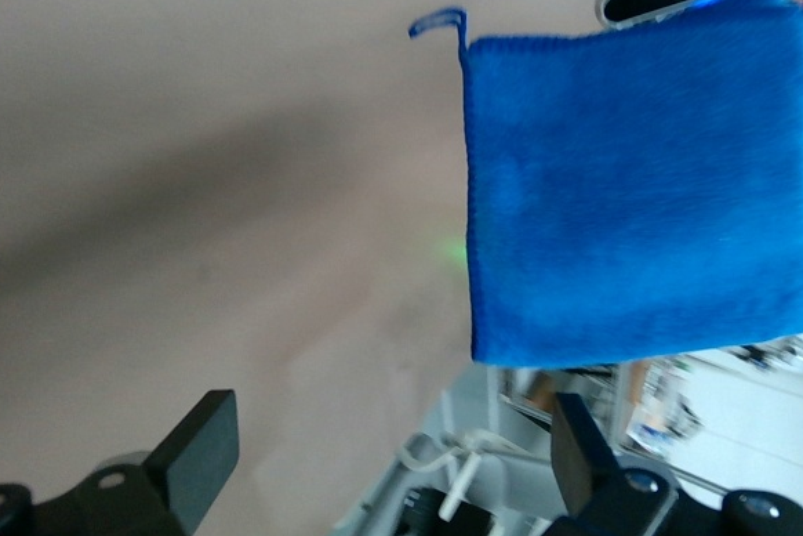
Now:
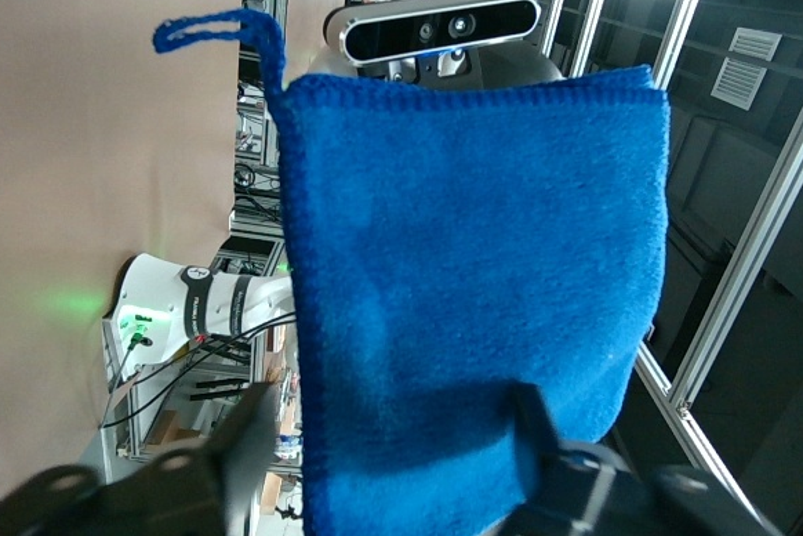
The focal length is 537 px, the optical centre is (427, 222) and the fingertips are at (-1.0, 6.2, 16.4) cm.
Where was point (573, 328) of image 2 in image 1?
[674, 206]
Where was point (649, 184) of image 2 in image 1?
[770, 90]
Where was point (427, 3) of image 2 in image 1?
out of view
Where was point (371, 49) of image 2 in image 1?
[627, 11]
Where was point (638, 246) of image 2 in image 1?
[755, 145]
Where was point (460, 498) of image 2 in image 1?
[586, 323]
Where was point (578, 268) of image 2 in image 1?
[683, 159]
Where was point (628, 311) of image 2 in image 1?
[746, 203]
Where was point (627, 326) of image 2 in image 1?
[750, 218]
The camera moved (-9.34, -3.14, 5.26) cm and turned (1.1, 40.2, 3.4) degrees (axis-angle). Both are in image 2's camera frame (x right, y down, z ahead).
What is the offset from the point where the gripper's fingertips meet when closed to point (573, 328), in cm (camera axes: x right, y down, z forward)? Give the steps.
In image 1: (674, 206)
Lens distortion: small
Without the rotation = (674, 206) rotated by (-1.1, -40.2, -3.4) degrees = (277, 215)
Parallax in x = 277 − 573 = -296 px
Pixels from centre = 277 − 427 = -150 px
Depth = (focal length × move right − pixels from centre × move ahead) / parallax = (537 × (-9.34) − (-150) × 5.26) / (-296) = (-5015.58 − (-789)) / (-296) = -4226.58 / (-296) = 14.3 cm
Right of the camera = (x − centre x) × depth / focal length = (573 − 427) × 14.3 / 537 = 3.9 cm
Down from the camera = (y − centre y) × depth / focal length = (328 − 222) × 14.3 / 537 = 2.8 cm
From the fingertips = (right, down, depth) − fingertips = (3.9, 2.8, 14.3) − (-1.0, 6.2, 16.4) = (4.9, -3.4, -2.1) cm
If I closed now, would that point be between the fingertips? no
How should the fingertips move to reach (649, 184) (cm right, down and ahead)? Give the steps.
In image 1: (770, 90)
Lens distortion: small
Without the rotation = (770, 90) rotated by (-1.1, -40.2, -3.4) degrees = (348, 113)
Parallax in x = 348 − 649 = -301 px
Pixels from centre = 348 − 427 = -79 px
Depth = (focal length × move right − pixels from centre × move ahead) / parallax = (537 × (-9.34) − (-79) × 5.26) / (-301) = (-5015.58 − (-415.54)) / (-301) = -4600.04 / (-301) = 15.3 cm
Right of the camera = (x − centre x) × depth / focal length = (649 − 427) × 15.3 / 537 = 6.3 cm
Down from the camera = (y − centre y) × depth / focal length = (184 − 222) × 15.3 / 537 = -1.1 cm
From the fingertips = (right, down, depth) − fingertips = (6.3, -1.1, 15.3) − (-1.0, 6.2, 16.4) = (7.3, -7.3, -1.1) cm
If I closed now, would that point be between the fingertips? no
